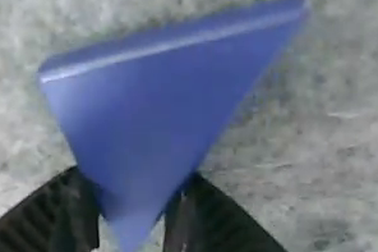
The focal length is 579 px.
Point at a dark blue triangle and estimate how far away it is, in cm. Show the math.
Pixel: (170, 95)
Endpoints: (100, 41), (222, 130)
Size in pixels = √((222 − 100)² + (130 − 41)²) = 151 px
Real size ≈ 2.7 cm
Distance from the camera = focal length × real size / size in pixels = 579 × 2.7 / 151 = 10.4 cm
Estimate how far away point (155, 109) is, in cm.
10.2
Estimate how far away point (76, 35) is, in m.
0.104
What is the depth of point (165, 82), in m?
0.098
